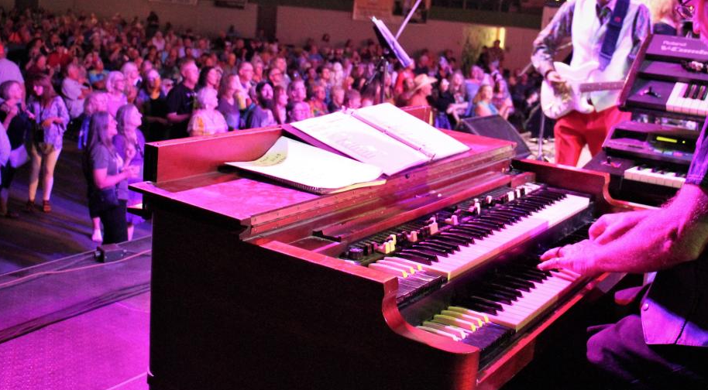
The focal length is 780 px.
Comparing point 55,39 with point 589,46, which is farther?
point 55,39

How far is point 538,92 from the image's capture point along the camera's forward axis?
14612 millimetres

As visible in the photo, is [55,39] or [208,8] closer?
[55,39]

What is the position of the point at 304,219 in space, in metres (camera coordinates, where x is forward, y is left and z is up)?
(2.29, 0.14, -0.07)

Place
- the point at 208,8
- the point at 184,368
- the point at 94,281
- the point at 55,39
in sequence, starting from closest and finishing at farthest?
the point at 184,368
the point at 94,281
the point at 55,39
the point at 208,8

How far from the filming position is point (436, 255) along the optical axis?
7.68 ft

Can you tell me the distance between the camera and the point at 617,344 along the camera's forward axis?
2216 millimetres

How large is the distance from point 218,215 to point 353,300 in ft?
1.47

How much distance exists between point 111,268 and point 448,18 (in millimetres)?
18305

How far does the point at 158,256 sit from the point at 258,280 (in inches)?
15.9

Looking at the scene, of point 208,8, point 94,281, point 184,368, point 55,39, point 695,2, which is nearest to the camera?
point 695,2

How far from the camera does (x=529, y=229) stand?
2.67 m

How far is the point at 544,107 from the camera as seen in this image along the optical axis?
209 inches

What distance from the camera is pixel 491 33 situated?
68.8ft

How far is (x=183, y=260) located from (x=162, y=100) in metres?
7.11

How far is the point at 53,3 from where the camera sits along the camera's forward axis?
32514 mm

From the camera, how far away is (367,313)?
6.28 feet

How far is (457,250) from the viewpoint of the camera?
7.93 ft

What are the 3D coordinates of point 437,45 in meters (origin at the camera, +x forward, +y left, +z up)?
(21.97, -2.37, 4.26)

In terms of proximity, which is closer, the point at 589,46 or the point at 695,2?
the point at 695,2

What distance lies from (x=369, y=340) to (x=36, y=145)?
283 inches

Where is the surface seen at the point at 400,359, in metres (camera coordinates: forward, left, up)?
(1.89, -0.11, -0.40)

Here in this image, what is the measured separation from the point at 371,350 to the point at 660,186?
2656mm
